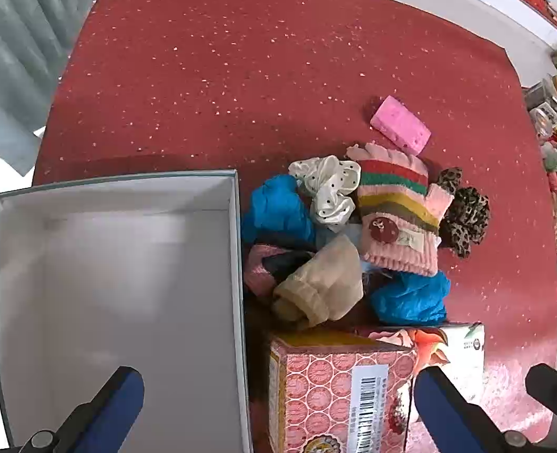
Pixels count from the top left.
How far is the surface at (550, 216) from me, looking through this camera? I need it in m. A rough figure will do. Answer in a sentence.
The estimated depth of the surface at (550, 216) from the camera is 0.41 m.

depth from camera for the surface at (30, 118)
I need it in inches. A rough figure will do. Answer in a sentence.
The surface at (30, 118) is at a depth of 28 in.

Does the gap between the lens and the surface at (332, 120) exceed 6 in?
yes

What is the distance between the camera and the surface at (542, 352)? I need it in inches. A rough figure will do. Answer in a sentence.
From the lens, the surface at (542, 352) is about 14 in away.

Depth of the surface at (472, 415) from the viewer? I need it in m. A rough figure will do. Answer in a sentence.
The range from the camera to the surface at (472, 415) is 0.07 m.

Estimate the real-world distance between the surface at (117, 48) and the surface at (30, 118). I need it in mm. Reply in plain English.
Straight-line distance, the surface at (117, 48) to the surface at (30, 118): 657 mm.

